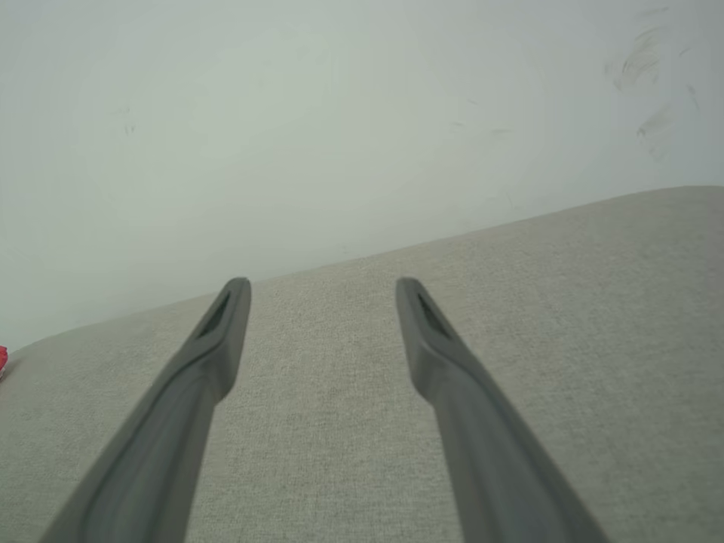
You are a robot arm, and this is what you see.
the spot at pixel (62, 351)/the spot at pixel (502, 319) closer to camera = the spot at pixel (502, 319)
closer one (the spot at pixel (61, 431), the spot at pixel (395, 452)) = the spot at pixel (395, 452)
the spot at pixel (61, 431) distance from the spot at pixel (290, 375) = 24.4 centimeters
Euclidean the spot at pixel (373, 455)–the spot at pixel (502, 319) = 15.0 centimeters
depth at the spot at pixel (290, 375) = 30.8 centimeters
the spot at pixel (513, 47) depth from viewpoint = 50.3 centimeters
